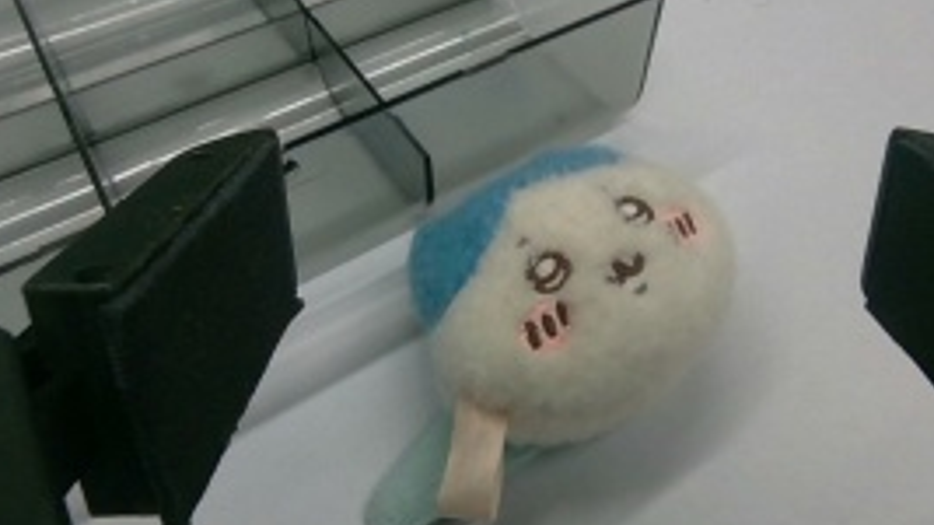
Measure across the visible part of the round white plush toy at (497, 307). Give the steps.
True span ≈ 4.9 cm
Edges: (434, 222), (592, 435)
Span in the image = √((592 − 434)² + (435 − 222)²) = 265 px
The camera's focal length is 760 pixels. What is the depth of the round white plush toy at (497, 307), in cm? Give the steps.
Distance = focal length × true span / span in the image = 760 × 4.9 / 265 = 14.1 cm
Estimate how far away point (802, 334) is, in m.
0.162
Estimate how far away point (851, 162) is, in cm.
19.6
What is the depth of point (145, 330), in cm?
6.9
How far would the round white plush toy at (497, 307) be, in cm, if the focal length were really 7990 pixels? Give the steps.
Distance = focal length × true span / span in the image = 7990 × 4.9 / 265 = 147.7 cm
